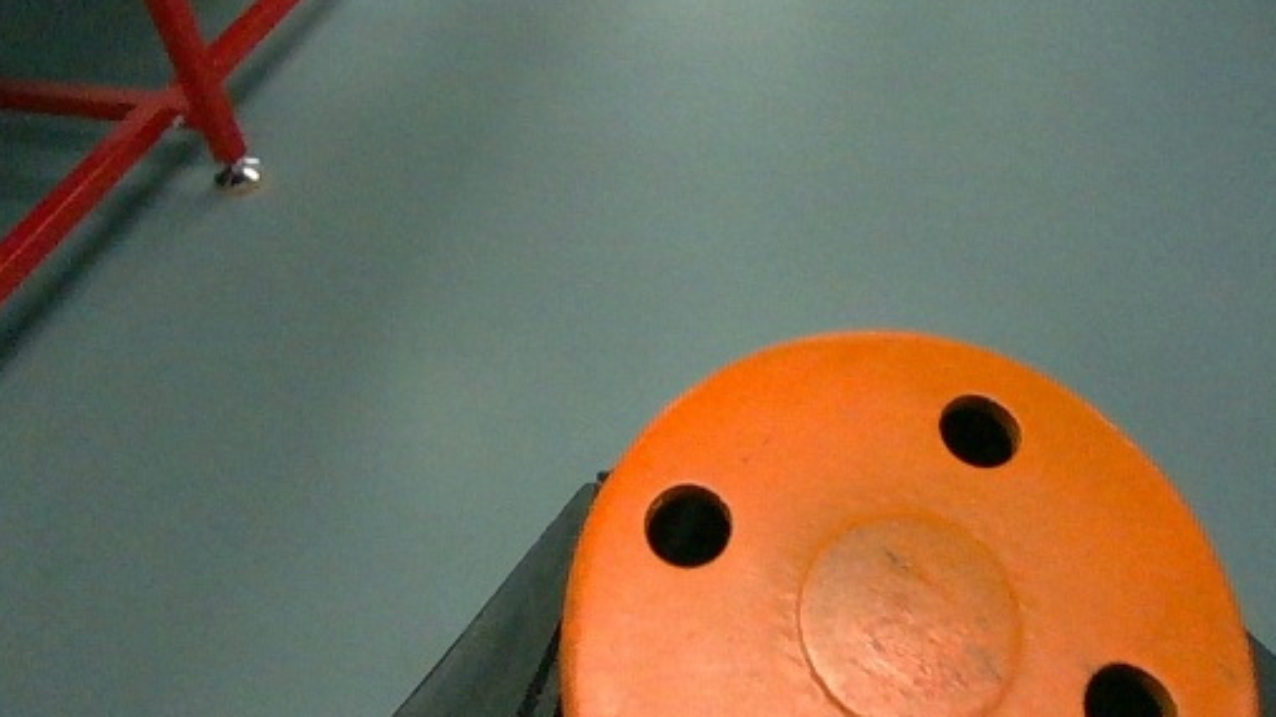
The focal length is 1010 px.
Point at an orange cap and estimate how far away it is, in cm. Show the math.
Position in the image: (912, 615)
Opposite edges: (570, 594), (1231, 594)
Apparent span = 1231 - 570 = 661 px
Actual span: about 4.6 cm
Depth = focal length * actual span / apparent span = 1010 * 4.6 / 661 = 7.0 cm
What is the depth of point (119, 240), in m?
1.58
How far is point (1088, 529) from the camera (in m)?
0.07
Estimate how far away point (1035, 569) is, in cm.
6.7
